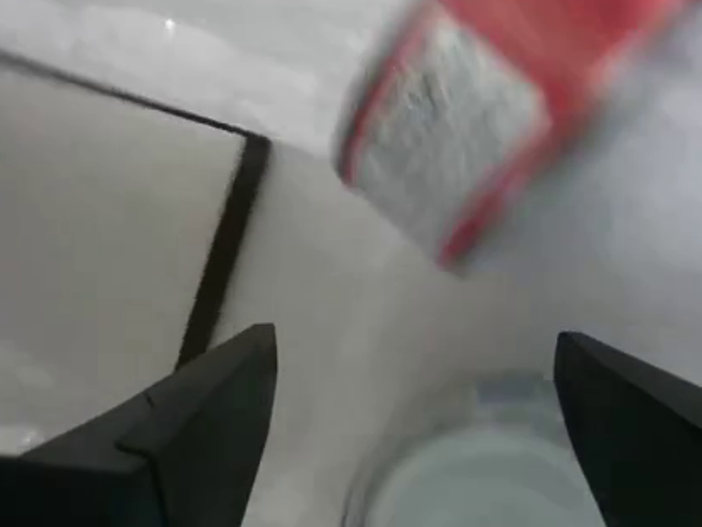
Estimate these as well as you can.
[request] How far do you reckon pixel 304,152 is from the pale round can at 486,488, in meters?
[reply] 0.115
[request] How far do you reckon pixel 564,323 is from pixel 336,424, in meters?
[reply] 0.082
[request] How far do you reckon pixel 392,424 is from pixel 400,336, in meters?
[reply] 0.029
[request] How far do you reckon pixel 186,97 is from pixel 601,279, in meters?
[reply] 0.151
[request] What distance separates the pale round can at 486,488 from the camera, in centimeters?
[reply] 13.8
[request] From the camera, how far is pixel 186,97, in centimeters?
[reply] 19.6
